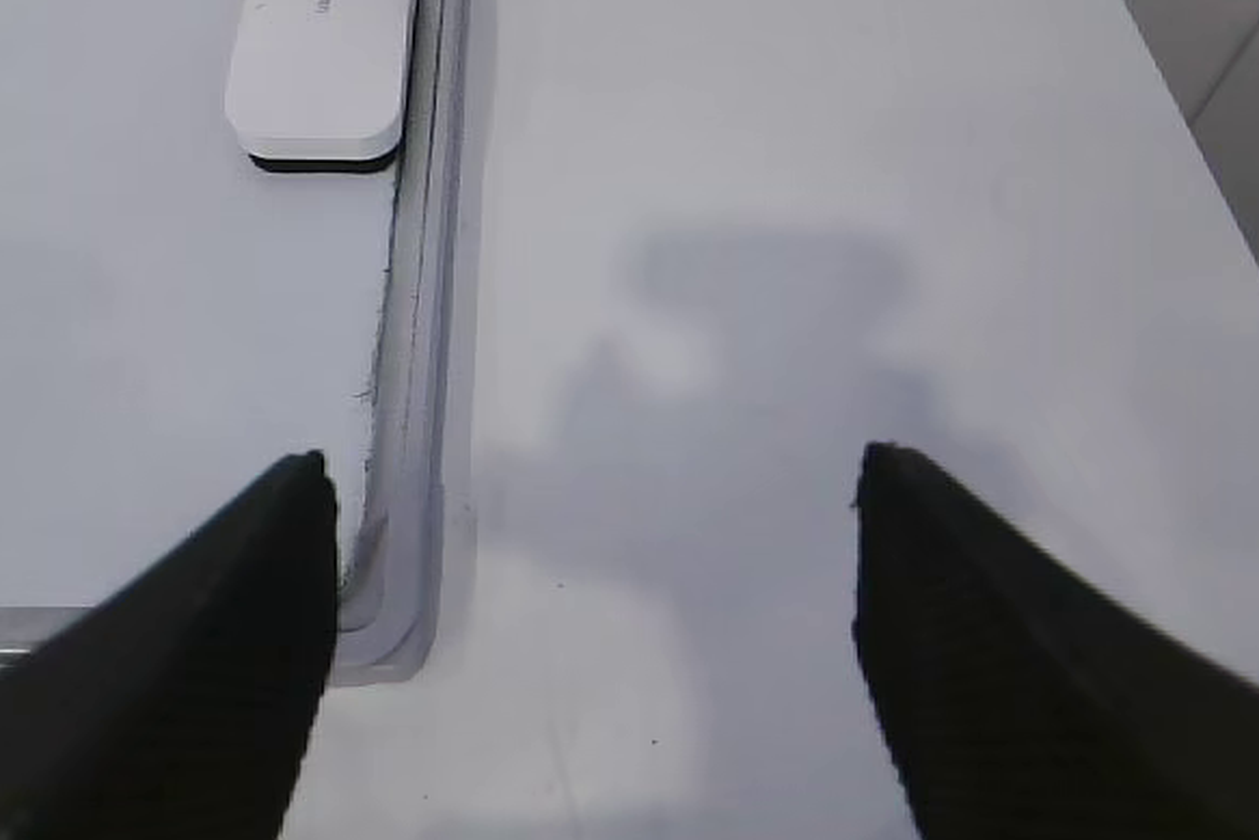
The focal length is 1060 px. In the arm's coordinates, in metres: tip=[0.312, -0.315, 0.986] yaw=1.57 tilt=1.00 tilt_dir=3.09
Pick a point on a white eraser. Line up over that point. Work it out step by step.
White eraser: at (320, 59)
Where the gripper would land: (534, 785)
Gap right in the picture ≈ -0.082 m
Gap up in the picture ≈ 0.239 m
Picture right, in the arm's axes = (cos(yaw), sin(yaw)) = (cos(1.57), sin(1.57)) = (0.001, 1.000)
Picture up, in the arm's axes = (-sin(yaw), cos(yaw)) = (-1.000, 0.001)
Move = gap right * picture right + gap up * picture up = -0.082 * (0.001, 1.000) + 0.239 * (-1.000, 0.001) = (-0.239, -0.082) m
Goal = tip + move = (0.312, -0.315) + (-0.239, -0.082) = (0.073, -0.397) m
Length of the move = sqrt((-0.239)^2 + (-0.082)^2) = 0.253 m
Already lined up (within 0.02 m)? 0.253 >= 0.02, so no
